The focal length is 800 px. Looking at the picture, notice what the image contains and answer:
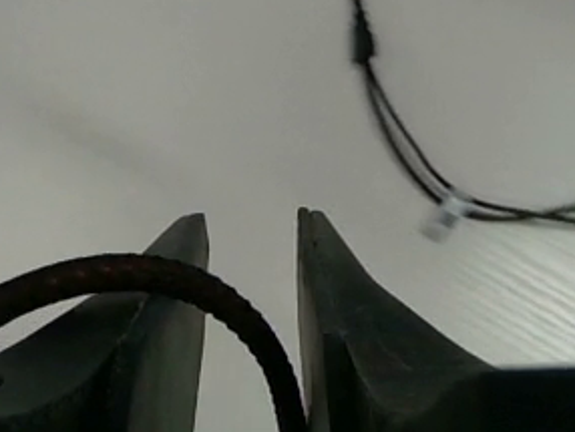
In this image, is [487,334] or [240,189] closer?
[487,334]

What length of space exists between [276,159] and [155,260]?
0.954 feet

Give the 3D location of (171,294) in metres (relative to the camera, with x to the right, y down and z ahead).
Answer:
(-0.015, 0.010, 0.108)

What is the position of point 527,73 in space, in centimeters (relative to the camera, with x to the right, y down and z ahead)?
(11.9, -7.1, 39.0)

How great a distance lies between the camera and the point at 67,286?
0.329 ft

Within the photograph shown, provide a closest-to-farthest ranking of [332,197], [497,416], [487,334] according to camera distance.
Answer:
[497,416]
[487,334]
[332,197]

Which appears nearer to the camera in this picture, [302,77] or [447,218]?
[447,218]

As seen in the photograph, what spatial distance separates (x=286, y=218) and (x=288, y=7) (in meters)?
0.116

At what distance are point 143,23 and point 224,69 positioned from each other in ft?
0.181

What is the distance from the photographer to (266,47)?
0.412 metres

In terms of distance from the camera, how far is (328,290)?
105mm

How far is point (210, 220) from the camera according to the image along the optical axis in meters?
0.392

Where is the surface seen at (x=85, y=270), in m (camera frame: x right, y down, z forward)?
(-0.026, 0.007, 0.102)

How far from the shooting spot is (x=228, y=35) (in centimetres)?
41.7

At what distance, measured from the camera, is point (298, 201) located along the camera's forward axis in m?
0.389

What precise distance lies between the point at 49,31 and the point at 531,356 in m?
0.300

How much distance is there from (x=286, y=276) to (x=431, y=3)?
0.160 m

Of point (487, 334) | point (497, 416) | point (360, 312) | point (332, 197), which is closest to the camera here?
point (497, 416)

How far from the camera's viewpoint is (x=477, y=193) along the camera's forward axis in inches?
14.90

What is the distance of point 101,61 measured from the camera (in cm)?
42.3

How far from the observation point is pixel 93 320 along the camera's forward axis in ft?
0.313

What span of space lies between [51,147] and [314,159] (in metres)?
0.139

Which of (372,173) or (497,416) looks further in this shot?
(372,173)
